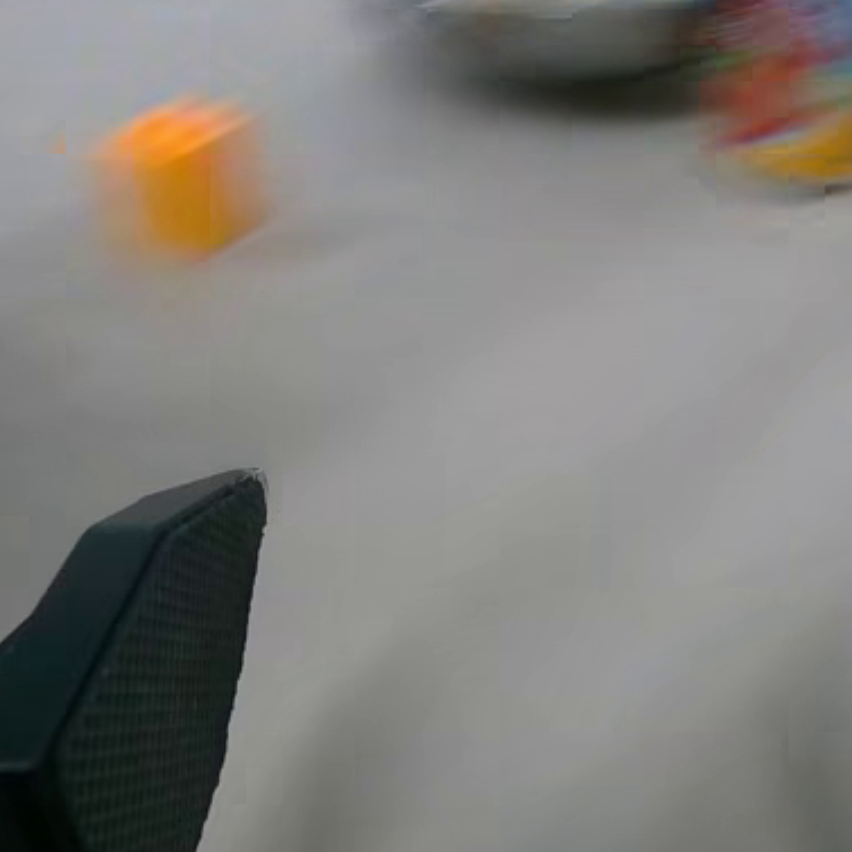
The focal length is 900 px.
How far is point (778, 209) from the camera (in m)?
0.299
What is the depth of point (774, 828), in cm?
12.2
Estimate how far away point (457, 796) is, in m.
0.135
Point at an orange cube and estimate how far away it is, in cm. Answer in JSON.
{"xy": [181, 179], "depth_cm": 27.7}
